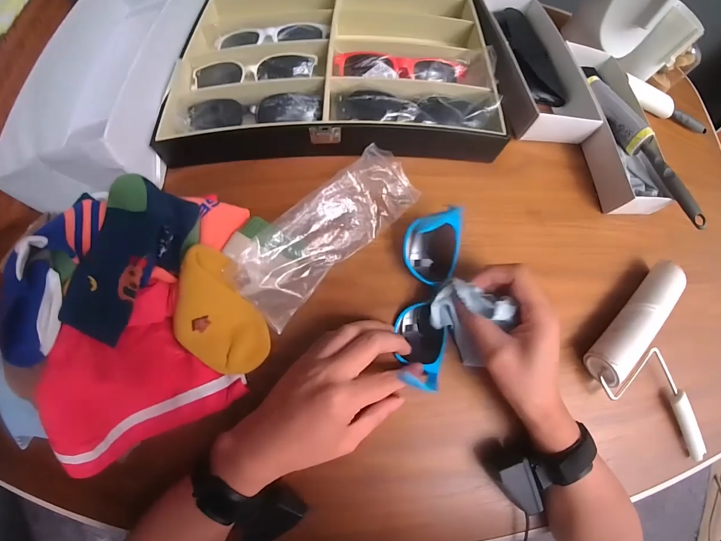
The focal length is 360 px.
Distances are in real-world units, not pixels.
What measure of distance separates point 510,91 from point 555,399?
31.6cm

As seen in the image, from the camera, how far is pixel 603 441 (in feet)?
0.924

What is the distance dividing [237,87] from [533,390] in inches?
14.90

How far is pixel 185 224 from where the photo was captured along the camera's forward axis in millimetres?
272

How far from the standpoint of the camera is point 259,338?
29.4cm

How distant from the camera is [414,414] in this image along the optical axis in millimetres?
296

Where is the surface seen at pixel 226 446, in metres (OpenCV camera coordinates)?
(-0.104, 0.129, 0.236)

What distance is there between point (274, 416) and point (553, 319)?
218 millimetres

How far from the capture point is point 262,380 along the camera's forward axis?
11.50 inches

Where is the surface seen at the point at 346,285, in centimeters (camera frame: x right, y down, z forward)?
(-1.2, 1.3, 31.6)

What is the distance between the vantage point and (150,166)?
0.290 m

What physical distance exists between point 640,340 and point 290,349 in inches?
13.11

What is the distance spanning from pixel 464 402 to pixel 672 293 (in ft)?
0.848

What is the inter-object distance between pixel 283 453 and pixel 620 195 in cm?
40.2

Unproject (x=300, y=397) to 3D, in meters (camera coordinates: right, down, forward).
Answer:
(-0.043, 0.087, 0.239)

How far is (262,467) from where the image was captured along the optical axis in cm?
22.8

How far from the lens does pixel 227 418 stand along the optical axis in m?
0.295

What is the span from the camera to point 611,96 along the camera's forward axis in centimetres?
32.0
